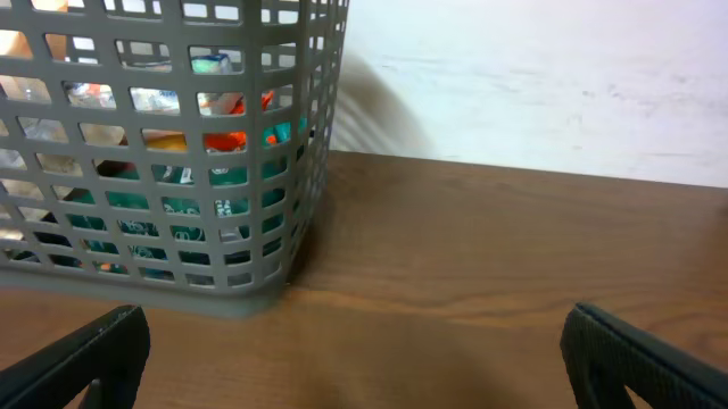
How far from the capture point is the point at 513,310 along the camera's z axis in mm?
338

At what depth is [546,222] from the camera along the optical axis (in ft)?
1.564

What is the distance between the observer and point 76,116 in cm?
19.5

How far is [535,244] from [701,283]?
0.166 m

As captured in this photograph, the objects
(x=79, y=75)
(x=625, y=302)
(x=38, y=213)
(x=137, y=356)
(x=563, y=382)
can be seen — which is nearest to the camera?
(x=137, y=356)

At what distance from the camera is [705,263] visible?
418mm

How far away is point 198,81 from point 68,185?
119mm

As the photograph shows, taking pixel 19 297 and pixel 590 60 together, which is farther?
pixel 590 60

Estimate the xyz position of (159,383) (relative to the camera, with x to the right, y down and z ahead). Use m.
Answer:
(-0.142, 0.128, 0.258)

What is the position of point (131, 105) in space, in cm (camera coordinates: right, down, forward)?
(-11.9, -5.1, 19.0)

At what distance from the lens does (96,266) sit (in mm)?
279

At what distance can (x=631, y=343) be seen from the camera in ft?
0.234

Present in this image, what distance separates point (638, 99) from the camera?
544 millimetres

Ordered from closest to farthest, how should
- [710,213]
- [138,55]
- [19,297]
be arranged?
1. [19,297]
2. [138,55]
3. [710,213]

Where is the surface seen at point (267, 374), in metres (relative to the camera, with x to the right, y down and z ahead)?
(-0.068, 0.126, 0.270)

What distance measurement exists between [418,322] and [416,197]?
0.224 m

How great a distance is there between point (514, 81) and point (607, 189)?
0.736 feet

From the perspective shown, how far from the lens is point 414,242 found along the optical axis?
42.0 cm

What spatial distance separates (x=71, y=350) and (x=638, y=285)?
466mm

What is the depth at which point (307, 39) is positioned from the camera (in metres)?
0.209

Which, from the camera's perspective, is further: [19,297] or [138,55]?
[138,55]

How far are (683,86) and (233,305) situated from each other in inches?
26.18

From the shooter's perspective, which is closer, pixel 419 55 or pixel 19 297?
pixel 19 297
